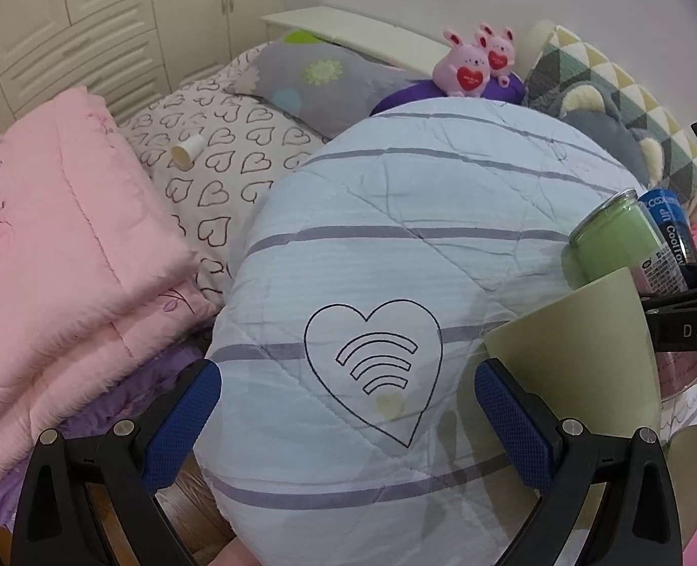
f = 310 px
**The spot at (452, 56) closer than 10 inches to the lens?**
No.

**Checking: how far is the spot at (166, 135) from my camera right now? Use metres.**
0.786 metres.

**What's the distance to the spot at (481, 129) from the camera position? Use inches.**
9.3 inches.

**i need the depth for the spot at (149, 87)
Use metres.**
1.078 metres.

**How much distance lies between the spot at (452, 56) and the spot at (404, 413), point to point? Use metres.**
0.623 metres.

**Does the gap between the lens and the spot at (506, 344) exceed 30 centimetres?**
No.

